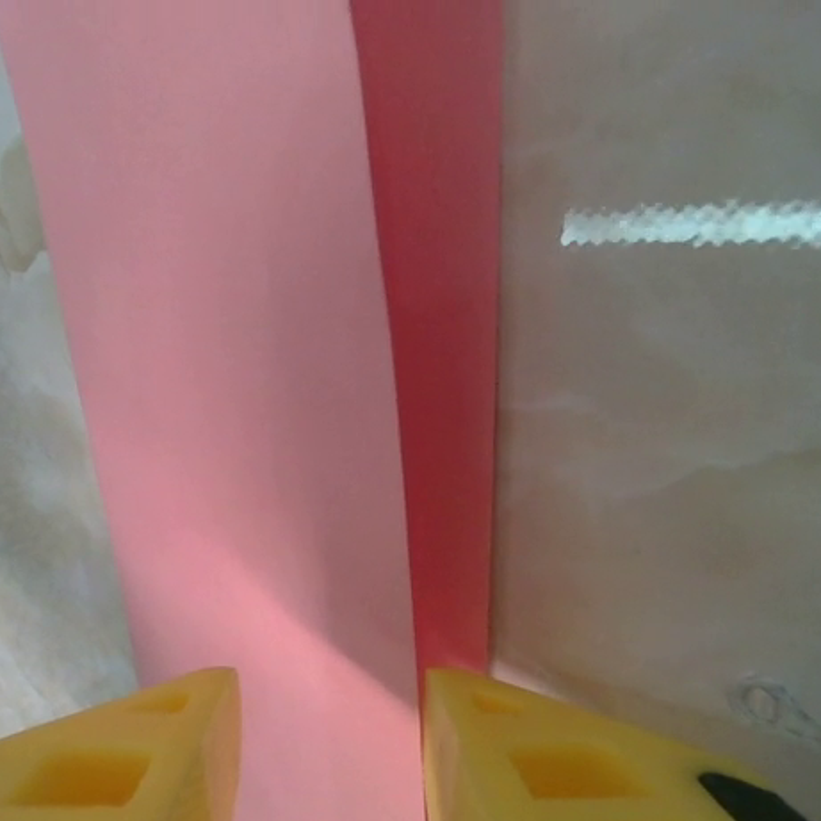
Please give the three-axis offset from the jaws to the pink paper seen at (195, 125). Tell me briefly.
Looks like 0.021 m to the left, 0.069 m up and 0.048 m forward.
